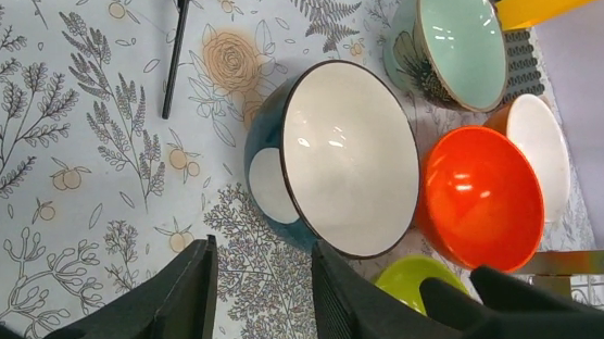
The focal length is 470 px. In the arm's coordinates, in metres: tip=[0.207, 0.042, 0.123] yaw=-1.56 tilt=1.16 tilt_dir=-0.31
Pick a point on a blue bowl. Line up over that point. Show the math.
Blue bowl: at (342, 171)
Where the gripper would land: (129, 254)
Error right in the picture ≈ 0.146 m
Error up in the picture ≈ 0.061 m
Picture right, in the arm's axes = (cos(yaw), sin(yaw)) = (cos(-1.56), sin(-1.56)) = (0.011, -1.000)
Picture up, in the arm's axes = (-sin(yaw), cos(yaw)) = (1.000, 0.011)
Move = error right × picture right + error up × picture up = 0.146 × (0.011, -1.000) + 0.061 × (1.000, 0.011) = (0.063, -0.145) m
New position = tip + move = (0.207, 0.042) + (0.063, -0.145) = (0.270, -0.103) m
Length of the move = √(0.063² + (-0.145)²) = 0.158 m
Lined up before the move (within 0.02 m)? 0.158 ≥ 0.02, so no
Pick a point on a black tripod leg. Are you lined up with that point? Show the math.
Black tripod leg: at (179, 37)
Where the gripper would land: (129, 254)
Error right in the picture ≈ 0.012 m
Error up in the picture ≈ 0.116 m
Picture right, in the arm's axes = (cos(yaw), sin(yaw)) = (cos(-1.56), sin(-1.56)) = (0.011, -1.000)
Picture up, in the arm's axes = (-sin(yaw), cos(yaw)) = (1.000, 0.011)
Move = error right × picture right + error up × picture up = 0.012 × (0.011, -1.000) + 0.116 × (1.000, 0.011) = (0.116, -0.011) m
New position = tip + move = (0.207, 0.042) + (0.116, -0.011) = (0.323, 0.031) m
Length of the move = √(0.116² + (-0.011)²) = 0.117 m
Lined up (within 0.02 m)? 0.117 ≥ 0.02, so no
